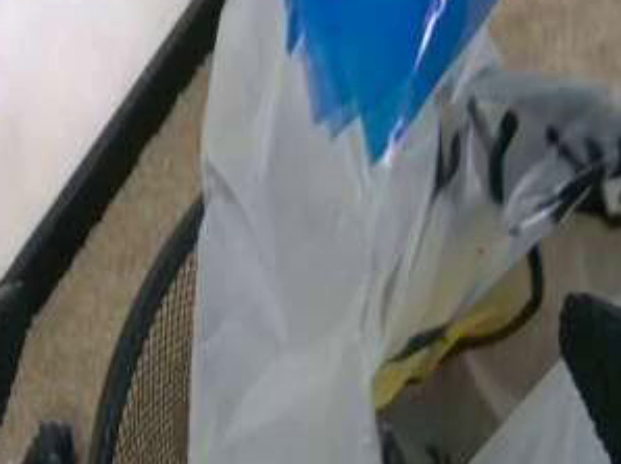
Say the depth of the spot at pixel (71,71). 526 millimetres or so.
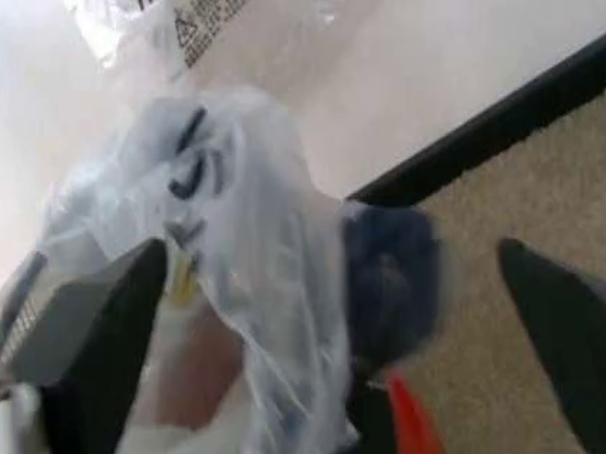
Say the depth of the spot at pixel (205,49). 419 millimetres or so.
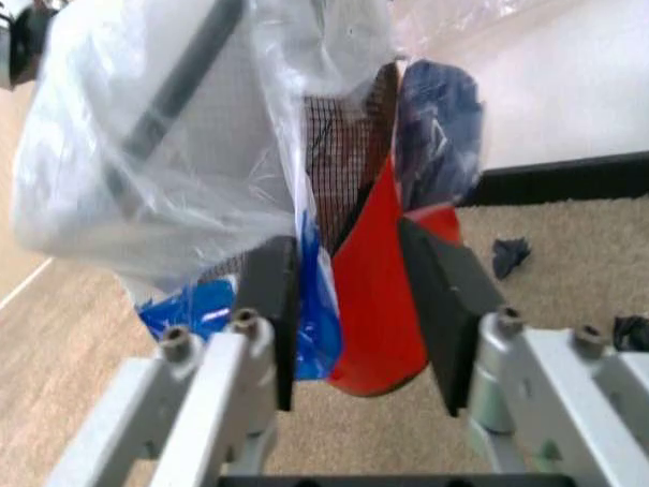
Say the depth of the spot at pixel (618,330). 371 millimetres or so.
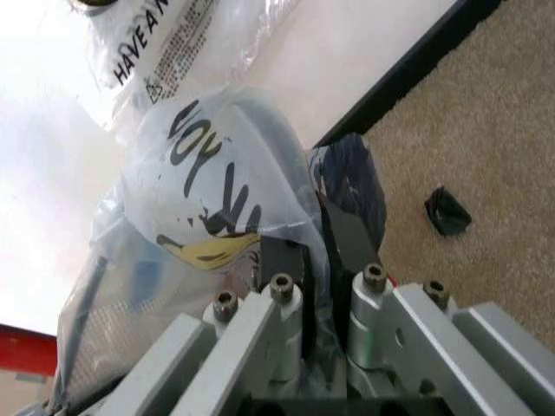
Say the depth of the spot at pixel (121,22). 313 millimetres or so.
